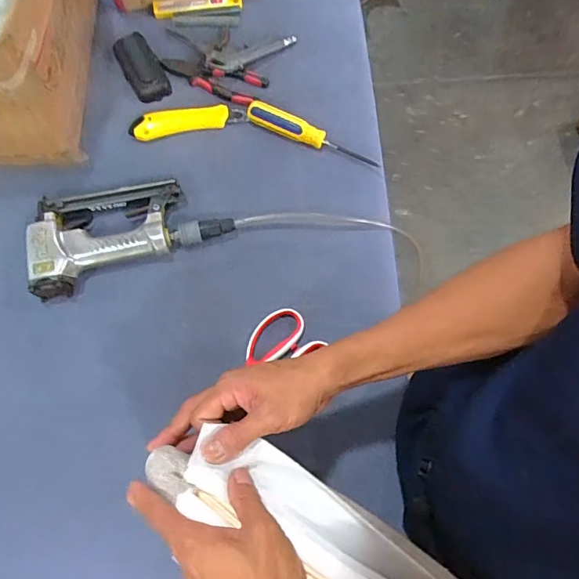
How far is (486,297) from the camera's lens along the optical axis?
0.385 meters

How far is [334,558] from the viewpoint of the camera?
1.140 feet

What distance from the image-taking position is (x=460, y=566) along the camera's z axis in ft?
1.262

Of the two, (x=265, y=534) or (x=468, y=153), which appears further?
(x=468, y=153)

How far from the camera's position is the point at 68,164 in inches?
25.13

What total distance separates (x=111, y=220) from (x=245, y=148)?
0.691 feet

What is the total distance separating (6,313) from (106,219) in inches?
6.85

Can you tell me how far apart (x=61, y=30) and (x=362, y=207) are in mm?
444

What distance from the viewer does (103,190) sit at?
2.086ft

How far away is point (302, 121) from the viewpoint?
26.17 inches

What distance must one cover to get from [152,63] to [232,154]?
0.600 feet

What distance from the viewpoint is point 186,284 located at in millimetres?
611

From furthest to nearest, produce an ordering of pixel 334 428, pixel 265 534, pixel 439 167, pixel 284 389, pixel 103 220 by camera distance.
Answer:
pixel 439 167
pixel 103 220
pixel 334 428
pixel 284 389
pixel 265 534

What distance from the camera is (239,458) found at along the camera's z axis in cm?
38.4

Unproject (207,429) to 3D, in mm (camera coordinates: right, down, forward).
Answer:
(-68, 115, 387)

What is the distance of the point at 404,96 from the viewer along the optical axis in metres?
1.632

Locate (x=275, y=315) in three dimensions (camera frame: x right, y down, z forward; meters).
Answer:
(-0.018, 0.033, 0.595)

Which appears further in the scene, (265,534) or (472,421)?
(472,421)

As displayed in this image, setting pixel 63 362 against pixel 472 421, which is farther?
pixel 63 362

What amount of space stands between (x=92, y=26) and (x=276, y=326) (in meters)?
0.533

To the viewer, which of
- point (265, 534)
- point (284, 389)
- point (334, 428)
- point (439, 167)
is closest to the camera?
point (265, 534)

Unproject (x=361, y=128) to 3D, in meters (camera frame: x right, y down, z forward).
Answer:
(0.104, -0.234, 0.690)

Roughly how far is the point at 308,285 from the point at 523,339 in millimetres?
287
